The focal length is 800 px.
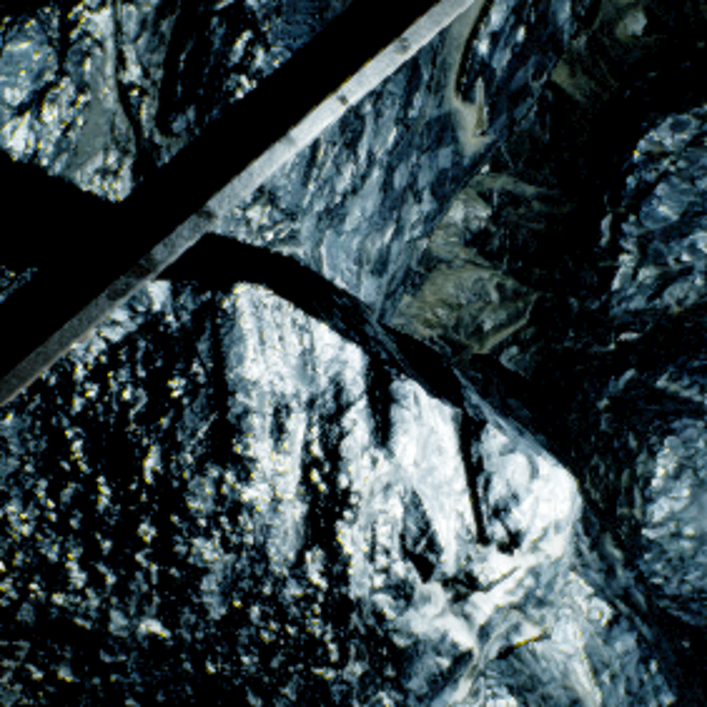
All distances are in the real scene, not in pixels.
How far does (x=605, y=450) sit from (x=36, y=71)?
7.03 m

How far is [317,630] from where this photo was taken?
3679 mm

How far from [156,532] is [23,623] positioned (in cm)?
52

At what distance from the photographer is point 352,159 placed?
4.92 metres

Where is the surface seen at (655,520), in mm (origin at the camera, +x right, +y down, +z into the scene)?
(3129, 1723, 8018)

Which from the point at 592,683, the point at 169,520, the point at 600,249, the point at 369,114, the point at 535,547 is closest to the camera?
the point at 169,520

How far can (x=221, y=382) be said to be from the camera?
10.2ft

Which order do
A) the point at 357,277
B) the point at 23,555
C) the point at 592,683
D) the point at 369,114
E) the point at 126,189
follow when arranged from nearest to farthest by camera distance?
1. the point at 23,555
2. the point at 126,189
3. the point at 369,114
4. the point at 357,277
5. the point at 592,683

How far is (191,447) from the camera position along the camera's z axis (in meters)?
3.00

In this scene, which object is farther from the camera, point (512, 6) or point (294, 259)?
point (512, 6)

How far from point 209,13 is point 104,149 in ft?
2.53

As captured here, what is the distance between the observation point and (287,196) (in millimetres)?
4555

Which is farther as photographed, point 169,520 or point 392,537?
point 392,537

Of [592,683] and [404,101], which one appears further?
[592,683]

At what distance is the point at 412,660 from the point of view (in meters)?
4.26

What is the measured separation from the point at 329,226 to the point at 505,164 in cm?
296

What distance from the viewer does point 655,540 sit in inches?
316

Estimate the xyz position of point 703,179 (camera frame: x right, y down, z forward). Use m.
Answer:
(3.79, -1.87, 8.41)

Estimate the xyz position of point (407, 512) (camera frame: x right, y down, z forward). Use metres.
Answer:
(0.29, 0.83, 4.14)

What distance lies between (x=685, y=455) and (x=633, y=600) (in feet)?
5.12

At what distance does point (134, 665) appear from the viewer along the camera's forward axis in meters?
2.93

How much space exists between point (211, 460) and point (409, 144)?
123 inches

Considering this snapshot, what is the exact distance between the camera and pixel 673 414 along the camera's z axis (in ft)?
26.6
